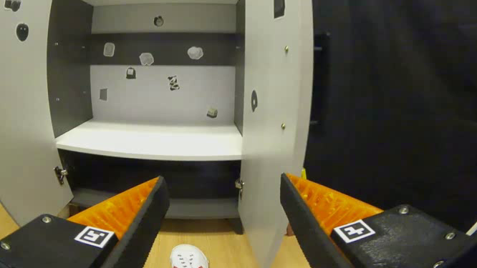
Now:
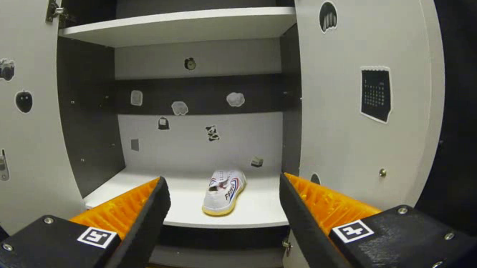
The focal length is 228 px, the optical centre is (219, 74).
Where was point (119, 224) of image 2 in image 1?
on the gripper
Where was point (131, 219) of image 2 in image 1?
on the gripper
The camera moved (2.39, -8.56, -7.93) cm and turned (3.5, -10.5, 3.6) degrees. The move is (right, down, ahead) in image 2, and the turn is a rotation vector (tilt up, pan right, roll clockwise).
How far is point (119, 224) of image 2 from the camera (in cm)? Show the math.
Same point in image 1: it moves with the camera, so can't triangulate
Depth by eye: about 8.0 cm
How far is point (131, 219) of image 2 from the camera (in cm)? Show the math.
Same point in image 1: it moves with the camera, so can't triangulate
Depth by eye: about 8.8 cm
